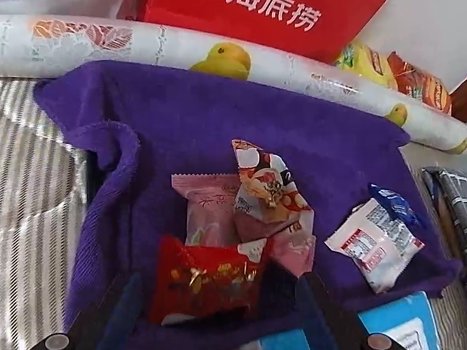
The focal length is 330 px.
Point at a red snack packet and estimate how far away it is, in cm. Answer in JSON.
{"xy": [201, 280], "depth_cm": 16.9}
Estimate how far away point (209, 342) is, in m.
0.156
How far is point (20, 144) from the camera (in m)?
0.204
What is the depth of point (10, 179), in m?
0.189
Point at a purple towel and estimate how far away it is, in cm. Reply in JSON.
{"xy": [150, 122], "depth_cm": 24.9}
